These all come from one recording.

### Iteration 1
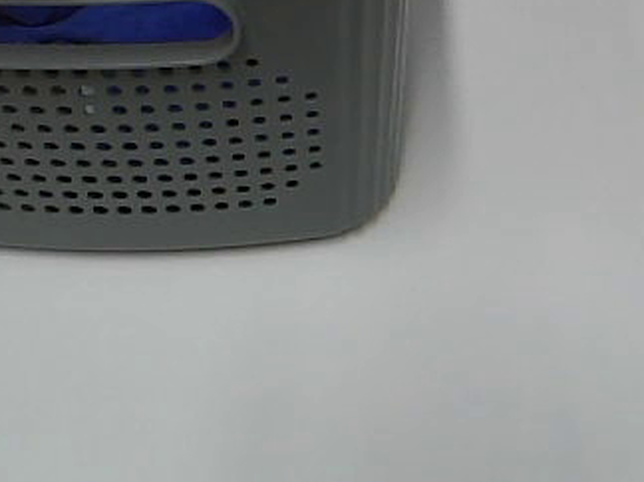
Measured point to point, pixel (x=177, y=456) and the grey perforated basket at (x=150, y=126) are 129 mm apart.
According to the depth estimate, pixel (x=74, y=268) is 447 mm from the camera.

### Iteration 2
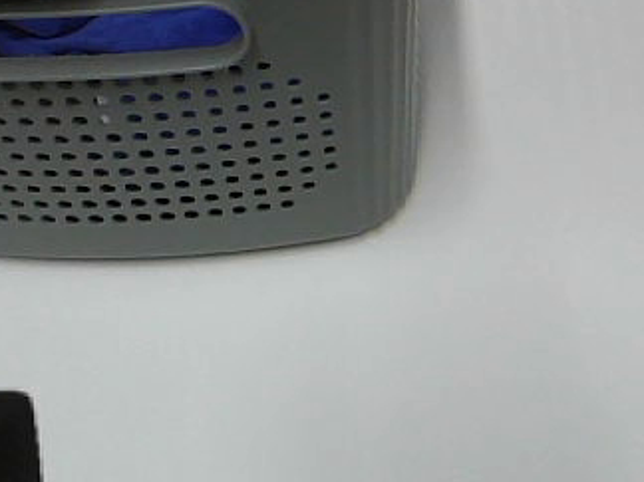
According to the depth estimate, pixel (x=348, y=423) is 393 mm from the camera.
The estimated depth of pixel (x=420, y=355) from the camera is 408 mm.
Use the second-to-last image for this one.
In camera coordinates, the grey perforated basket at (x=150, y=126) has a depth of 377 mm.
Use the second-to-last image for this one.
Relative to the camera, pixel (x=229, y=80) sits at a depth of 359 mm.
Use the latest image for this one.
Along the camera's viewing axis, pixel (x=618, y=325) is 408 mm out.
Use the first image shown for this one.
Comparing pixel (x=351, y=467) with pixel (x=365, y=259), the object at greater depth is pixel (x=365, y=259).
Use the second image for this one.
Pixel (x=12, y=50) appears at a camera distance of 405 mm.
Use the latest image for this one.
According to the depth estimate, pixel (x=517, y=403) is 391 mm from the camera.
